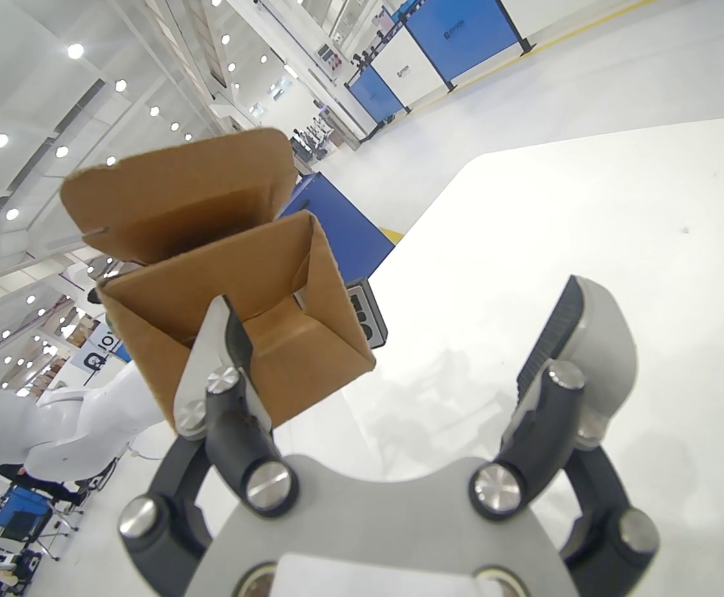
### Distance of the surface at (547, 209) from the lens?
0.443 m

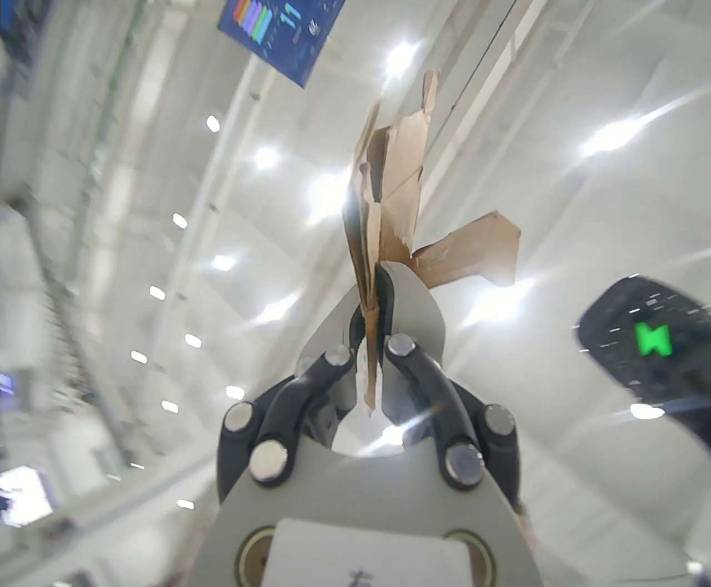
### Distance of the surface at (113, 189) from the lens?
5.385 m

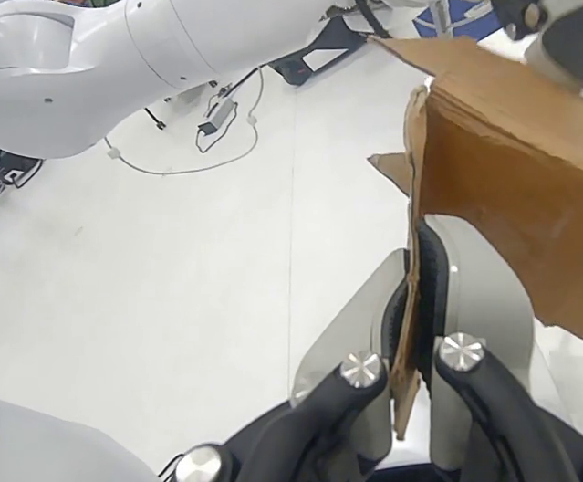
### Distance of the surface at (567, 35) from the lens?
0.162 m

